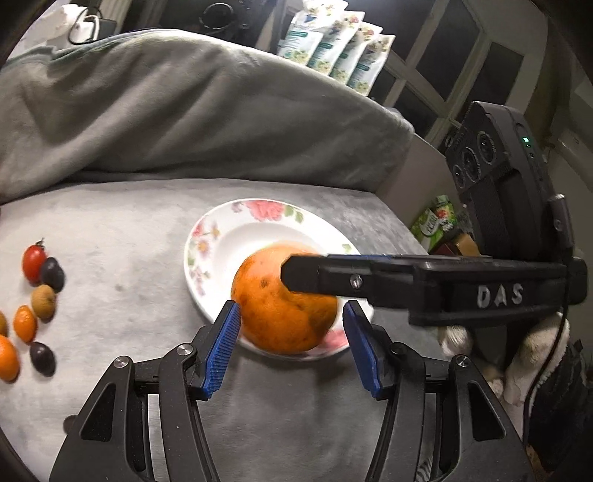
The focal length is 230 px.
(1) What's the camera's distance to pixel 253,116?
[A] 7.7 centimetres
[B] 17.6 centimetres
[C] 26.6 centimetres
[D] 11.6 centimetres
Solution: [C] 26.6 centimetres
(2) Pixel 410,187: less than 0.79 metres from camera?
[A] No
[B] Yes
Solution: [B] Yes
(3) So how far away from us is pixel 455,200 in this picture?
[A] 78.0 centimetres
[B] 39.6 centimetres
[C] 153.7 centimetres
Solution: [A] 78.0 centimetres
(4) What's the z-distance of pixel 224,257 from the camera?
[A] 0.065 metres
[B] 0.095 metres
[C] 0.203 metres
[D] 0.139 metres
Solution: [C] 0.203 metres
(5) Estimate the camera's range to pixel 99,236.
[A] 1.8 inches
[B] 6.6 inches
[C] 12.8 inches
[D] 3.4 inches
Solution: [B] 6.6 inches
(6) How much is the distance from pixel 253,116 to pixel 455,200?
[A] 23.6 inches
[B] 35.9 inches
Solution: [B] 35.9 inches
